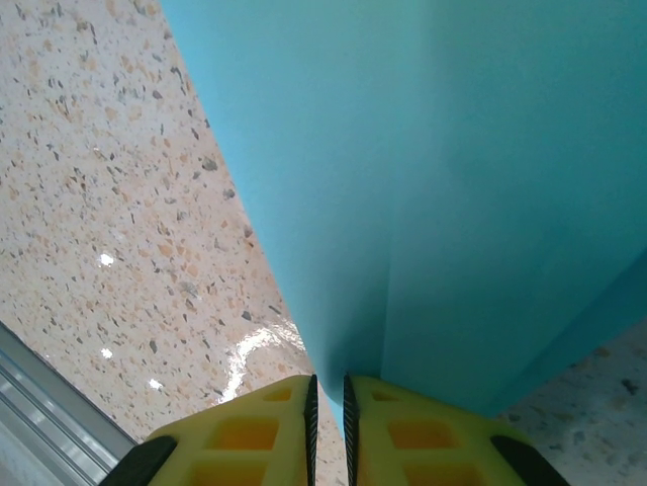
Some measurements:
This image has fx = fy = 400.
Need depth of the point at (x=400, y=215) from the camera. Report lengths in millimeters. Format: JSON

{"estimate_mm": 70}

How far is the point at (x=524, y=390) away from the point at (x=107, y=139)? Report lengths in millimeters. Format: JSON

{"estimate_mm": 116}

Which is further off, the point at (x=74, y=54) or the point at (x=4, y=176)? Format: JSON

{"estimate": "point at (x=4, y=176)"}

The point at (x=523, y=134): more than 100 millimeters from the lens or not? Format: JSON

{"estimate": false}

